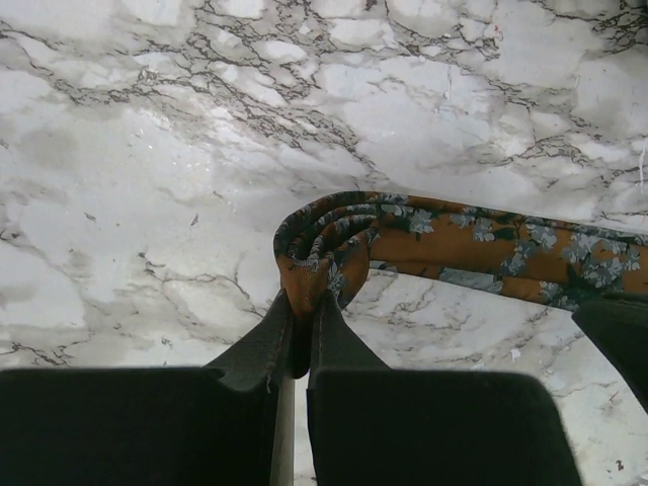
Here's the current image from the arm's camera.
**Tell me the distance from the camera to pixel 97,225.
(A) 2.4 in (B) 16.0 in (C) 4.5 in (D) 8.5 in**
(D) 8.5 in

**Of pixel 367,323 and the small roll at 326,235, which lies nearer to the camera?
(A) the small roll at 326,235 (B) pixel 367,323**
(A) the small roll at 326,235

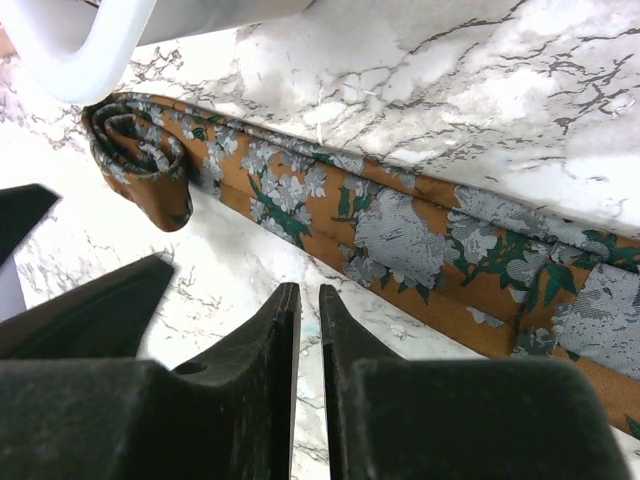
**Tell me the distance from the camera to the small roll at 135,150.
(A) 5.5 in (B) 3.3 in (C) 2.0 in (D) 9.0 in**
(D) 9.0 in

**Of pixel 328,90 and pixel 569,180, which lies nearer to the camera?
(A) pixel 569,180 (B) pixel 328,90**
(A) pixel 569,180

